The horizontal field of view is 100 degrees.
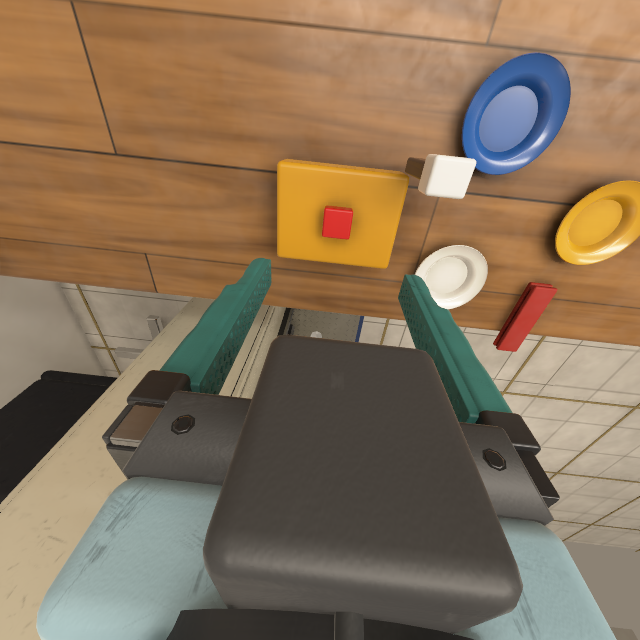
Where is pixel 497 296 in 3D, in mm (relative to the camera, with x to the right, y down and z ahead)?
(297, -39, 445)

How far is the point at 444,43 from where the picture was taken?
283 millimetres

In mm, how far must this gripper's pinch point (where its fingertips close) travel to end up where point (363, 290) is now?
296

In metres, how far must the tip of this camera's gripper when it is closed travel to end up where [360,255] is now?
0.217

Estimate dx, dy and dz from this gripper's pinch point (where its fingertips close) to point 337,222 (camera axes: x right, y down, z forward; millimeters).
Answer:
(12, -95, 163)

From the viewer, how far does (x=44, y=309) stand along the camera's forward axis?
1.311m

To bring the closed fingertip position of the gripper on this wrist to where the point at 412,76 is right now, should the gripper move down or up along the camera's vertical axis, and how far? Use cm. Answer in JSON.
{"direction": "up", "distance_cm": 24.8}

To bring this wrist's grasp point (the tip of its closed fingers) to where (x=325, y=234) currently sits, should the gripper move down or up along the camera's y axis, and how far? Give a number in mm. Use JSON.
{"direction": "up", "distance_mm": 83}

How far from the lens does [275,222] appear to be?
1.313ft

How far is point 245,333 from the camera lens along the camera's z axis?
12.1cm

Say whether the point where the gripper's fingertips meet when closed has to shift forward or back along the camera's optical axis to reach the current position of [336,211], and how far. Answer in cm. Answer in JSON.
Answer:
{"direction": "forward", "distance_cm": 15.6}

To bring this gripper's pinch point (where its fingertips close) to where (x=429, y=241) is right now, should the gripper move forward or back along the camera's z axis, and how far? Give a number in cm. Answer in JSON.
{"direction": "forward", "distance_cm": 23.5}

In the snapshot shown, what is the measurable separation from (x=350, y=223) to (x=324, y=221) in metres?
0.032

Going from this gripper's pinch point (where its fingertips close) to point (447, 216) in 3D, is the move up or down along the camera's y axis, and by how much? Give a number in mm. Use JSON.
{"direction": "up", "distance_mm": 122}

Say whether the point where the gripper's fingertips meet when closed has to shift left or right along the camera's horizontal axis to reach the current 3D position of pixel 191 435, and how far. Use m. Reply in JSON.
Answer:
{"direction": "left", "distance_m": 0.037}

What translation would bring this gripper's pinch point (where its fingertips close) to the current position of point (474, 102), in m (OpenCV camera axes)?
(0.161, -0.216, 0.129)

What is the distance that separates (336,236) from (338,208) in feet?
0.108

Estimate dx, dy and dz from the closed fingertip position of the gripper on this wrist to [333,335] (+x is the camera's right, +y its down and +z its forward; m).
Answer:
(0.053, 0.098, 1.076)

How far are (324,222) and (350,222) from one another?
3.2 cm

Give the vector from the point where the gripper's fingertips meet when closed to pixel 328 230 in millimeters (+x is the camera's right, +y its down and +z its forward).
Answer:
(1, -87, 169)
